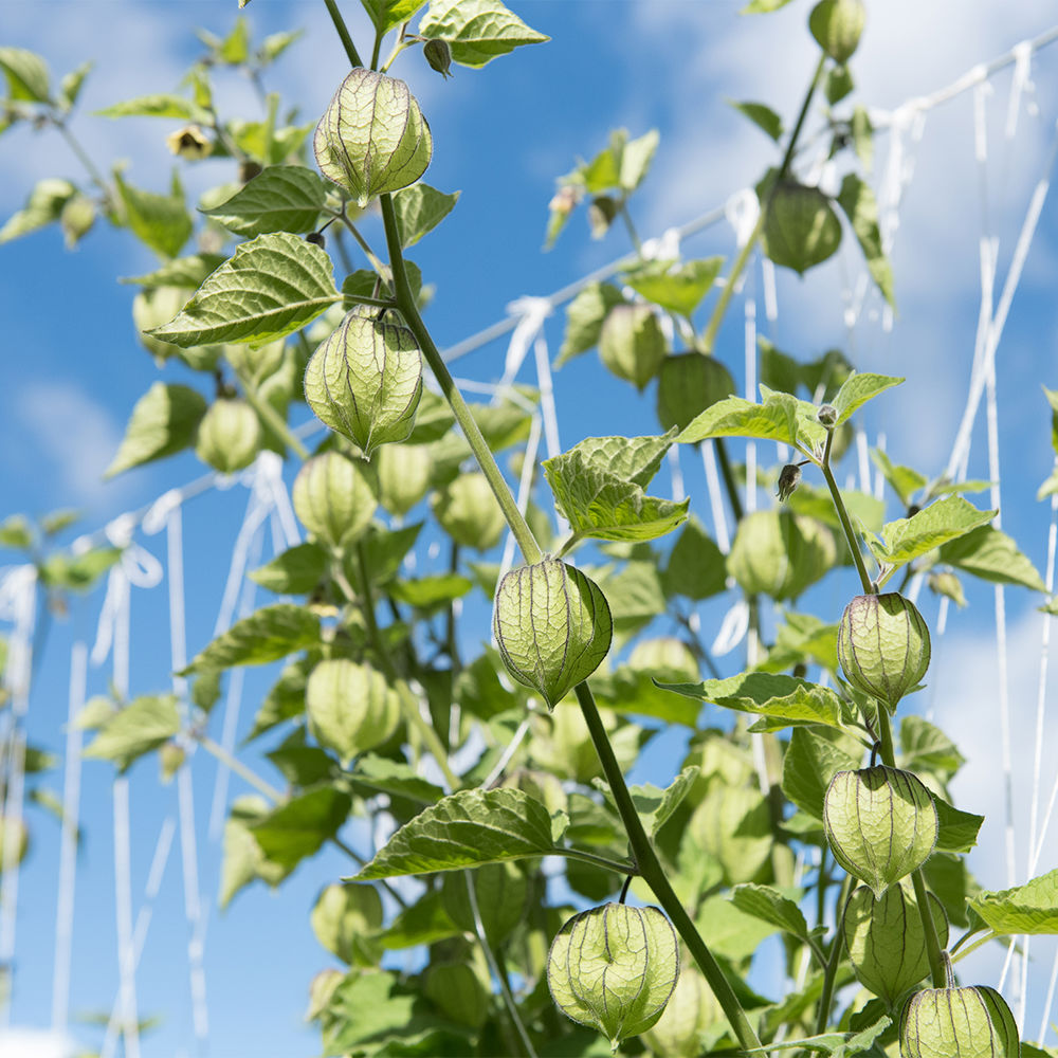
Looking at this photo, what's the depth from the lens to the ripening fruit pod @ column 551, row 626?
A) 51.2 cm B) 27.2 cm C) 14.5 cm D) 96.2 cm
A)

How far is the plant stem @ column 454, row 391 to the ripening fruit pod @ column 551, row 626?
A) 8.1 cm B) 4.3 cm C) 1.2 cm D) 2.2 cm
A)

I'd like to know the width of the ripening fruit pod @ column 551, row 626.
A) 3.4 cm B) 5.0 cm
A)

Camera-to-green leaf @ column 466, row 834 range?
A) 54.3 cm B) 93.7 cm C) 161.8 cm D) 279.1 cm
A)

